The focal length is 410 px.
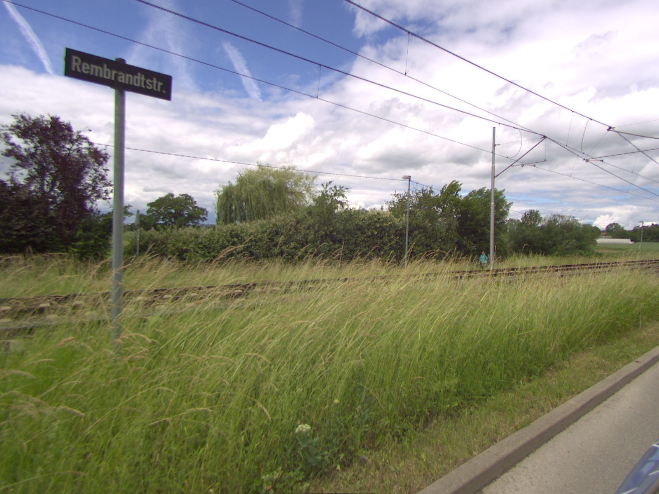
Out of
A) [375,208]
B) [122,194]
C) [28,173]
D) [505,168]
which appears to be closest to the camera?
[122,194]

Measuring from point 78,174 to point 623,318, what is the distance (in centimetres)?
1900

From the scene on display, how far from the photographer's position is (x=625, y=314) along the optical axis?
656 centimetres

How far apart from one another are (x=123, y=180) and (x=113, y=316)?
5.32 m

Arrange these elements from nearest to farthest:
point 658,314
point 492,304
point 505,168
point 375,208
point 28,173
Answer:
1. point 492,304
2. point 658,314
3. point 28,173
4. point 505,168
5. point 375,208

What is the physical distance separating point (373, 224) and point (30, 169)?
1904 centimetres

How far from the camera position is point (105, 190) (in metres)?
17.8

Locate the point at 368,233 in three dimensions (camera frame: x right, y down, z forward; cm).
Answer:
(270, -90, 2781)

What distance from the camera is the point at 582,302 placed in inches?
224

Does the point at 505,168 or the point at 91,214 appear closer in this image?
the point at 91,214

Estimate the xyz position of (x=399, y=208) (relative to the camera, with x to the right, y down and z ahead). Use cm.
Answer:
(539, -282, 3099)

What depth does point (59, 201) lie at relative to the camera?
17.4 meters

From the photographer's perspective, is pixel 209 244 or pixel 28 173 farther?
pixel 209 244

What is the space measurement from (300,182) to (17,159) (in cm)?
4348

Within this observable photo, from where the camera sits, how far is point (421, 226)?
31.2m

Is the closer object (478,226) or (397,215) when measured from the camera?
(397,215)

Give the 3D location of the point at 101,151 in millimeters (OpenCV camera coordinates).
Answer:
(-10169, -4092, 18394)

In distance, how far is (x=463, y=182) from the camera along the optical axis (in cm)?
3576

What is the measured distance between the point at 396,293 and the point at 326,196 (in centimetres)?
2041

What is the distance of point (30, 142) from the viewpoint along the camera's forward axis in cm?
1643

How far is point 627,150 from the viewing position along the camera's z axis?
65.3ft

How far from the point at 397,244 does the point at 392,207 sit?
3.06 meters

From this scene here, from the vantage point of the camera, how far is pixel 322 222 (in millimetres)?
28260
